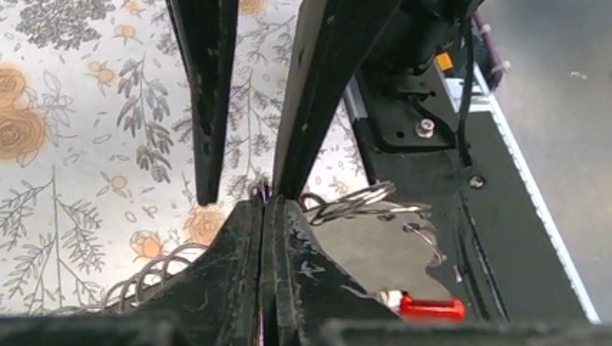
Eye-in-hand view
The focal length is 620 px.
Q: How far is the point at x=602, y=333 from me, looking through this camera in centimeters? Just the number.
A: 3.4
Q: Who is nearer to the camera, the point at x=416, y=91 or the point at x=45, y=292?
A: point at x=45, y=292
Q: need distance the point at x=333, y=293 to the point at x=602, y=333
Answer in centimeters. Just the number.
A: 5.7
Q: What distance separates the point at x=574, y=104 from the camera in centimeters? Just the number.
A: 53.6
